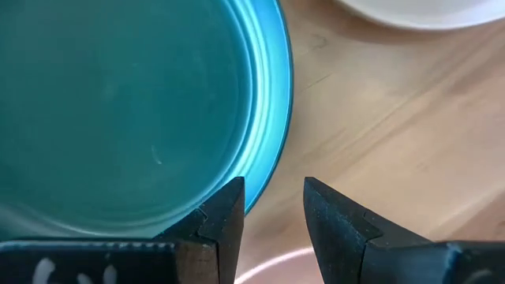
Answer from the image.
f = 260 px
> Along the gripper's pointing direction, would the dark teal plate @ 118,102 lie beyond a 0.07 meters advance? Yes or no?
no
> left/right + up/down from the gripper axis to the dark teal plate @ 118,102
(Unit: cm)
left by 8.8 centimeters / up by 2.8 centimeters
